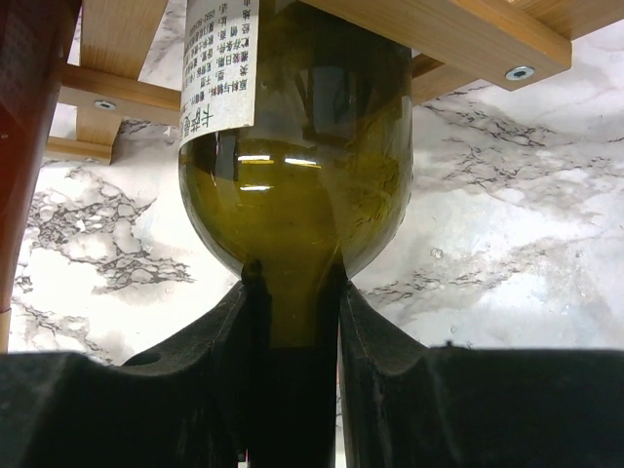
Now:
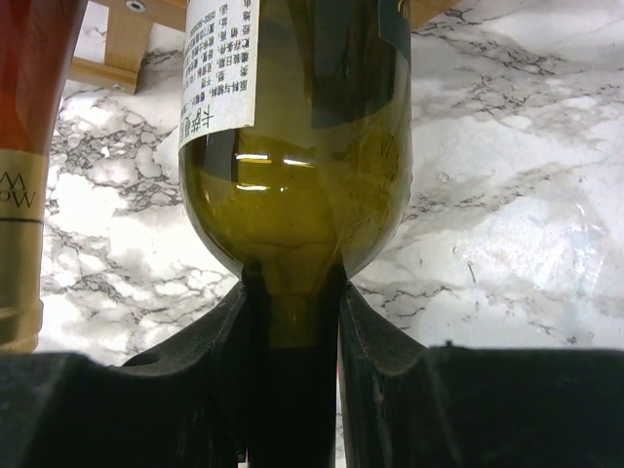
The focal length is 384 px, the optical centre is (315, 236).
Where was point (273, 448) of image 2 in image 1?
moved
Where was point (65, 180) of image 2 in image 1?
[38, 256]
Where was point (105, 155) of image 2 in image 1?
[81, 229]
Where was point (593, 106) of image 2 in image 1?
[585, 179]
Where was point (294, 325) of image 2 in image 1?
moved
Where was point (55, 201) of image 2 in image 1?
[27, 278]
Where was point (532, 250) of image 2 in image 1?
[533, 328]
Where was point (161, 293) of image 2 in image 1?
hidden
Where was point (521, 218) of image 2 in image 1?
[519, 296]
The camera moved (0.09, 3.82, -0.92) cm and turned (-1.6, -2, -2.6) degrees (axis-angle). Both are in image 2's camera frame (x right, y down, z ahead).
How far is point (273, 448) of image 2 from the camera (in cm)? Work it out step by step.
Match in image 1: it moved, so can't triangulate
Depth ~ 11.4 cm
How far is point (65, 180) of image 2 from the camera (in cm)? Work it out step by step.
Match in image 1: (38, 256)
Lens distortion: small
Without the rotation = (38, 256) rotated by (1.6, 2, 2.6) degrees = (58, 233)
Shift in y = 233 - 180 = 53 px
Pixels from centre = 233 - 236 = -3 px
Depth = (focal length * move down - pixels from centre * move ahead) / shift = (384 * 3.82 - (-3) * (-0.92)) / 53 = (1466.88 - 2.76) / 53 = 1464.12 / 53 = 27.6 cm
